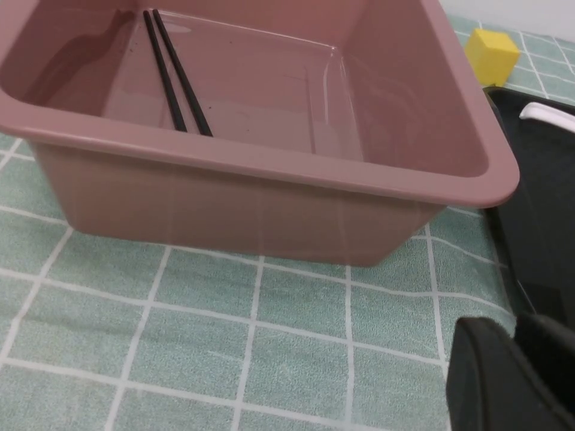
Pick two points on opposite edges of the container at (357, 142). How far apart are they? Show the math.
True span ≈ 20.3 cm
Edge pixels: (5, 132), (502, 132)
Span in pixels = 502 - 5 = 497 px
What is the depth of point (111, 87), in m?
0.337
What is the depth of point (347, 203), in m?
0.226
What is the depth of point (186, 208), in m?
0.232
